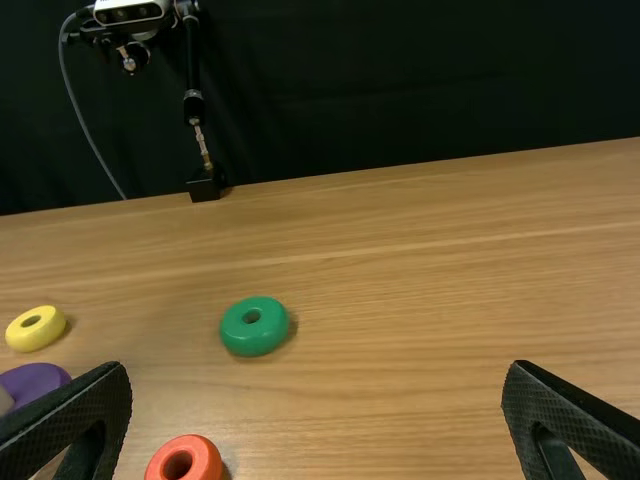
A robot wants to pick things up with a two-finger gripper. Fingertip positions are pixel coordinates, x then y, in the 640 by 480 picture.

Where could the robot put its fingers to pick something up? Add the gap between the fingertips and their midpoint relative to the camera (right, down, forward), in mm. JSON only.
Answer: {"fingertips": [[211, 347], [300, 315]], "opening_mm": 79, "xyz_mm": [-48, 76, 329]}

